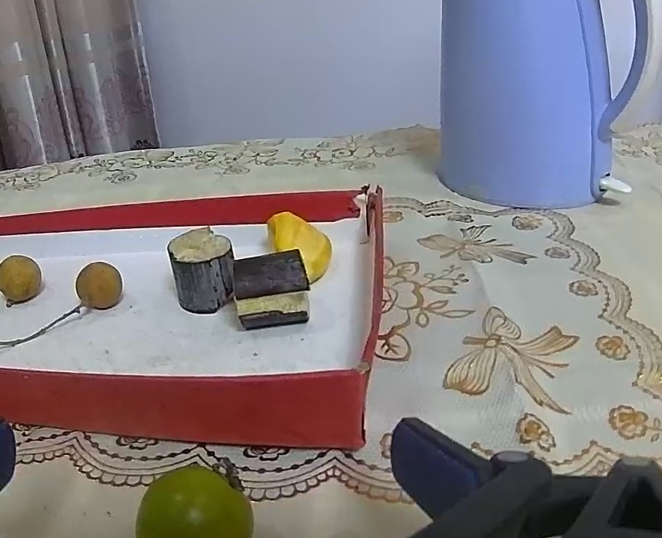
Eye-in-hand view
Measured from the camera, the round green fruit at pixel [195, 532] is 0.144 m away.
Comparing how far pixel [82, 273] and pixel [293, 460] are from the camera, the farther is pixel [82, 273].
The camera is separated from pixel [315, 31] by 1.185 m.
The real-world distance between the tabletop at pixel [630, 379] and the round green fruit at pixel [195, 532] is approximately 0.198 m.
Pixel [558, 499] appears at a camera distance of 0.084 m.
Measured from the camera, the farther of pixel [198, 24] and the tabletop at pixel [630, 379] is pixel [198, 24].
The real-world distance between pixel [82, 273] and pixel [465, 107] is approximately 0.315 m.
